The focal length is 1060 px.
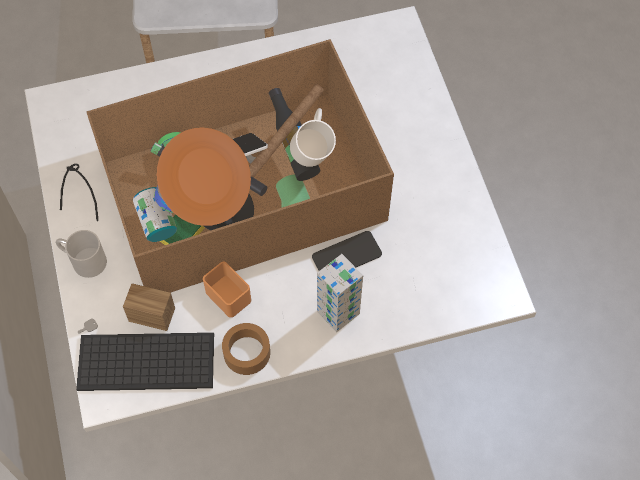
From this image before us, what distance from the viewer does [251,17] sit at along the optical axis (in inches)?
125.60

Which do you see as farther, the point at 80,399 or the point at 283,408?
the point at 283,408

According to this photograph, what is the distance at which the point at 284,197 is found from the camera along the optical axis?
2.48 m

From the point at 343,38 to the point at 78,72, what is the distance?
1245 millimetres

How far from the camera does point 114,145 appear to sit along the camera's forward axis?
256.8 cm

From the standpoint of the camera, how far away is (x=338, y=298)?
224.5cm

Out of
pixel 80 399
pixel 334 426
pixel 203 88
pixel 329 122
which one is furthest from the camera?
pixel 334 426

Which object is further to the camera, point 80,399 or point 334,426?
point 334,426

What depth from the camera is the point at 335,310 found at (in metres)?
2.31

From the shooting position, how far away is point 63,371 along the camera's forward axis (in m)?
3.15

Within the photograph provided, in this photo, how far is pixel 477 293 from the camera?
2.46m

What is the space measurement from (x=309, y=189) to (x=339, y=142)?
0.509 feet

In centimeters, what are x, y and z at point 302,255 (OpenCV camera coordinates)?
(-4.1, 3.7, 250.3)

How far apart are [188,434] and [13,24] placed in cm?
165.6

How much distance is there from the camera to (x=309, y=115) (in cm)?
268.2

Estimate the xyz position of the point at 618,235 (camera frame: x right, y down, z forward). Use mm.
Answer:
(953, -14, 3372)

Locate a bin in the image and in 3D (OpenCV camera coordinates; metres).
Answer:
[227,289], at (-0.215, 0.115, 2.458)

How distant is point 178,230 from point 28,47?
1540 millimetres
